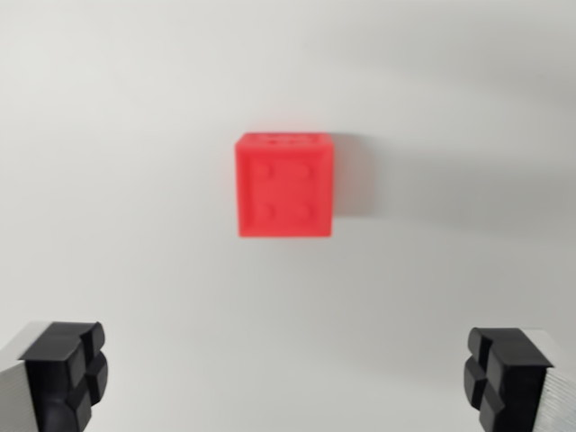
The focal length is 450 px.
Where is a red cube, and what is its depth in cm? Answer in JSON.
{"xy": [283, 168], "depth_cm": 25.2}
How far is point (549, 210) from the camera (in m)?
0.307
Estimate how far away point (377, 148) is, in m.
0.295
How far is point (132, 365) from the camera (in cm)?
33.9
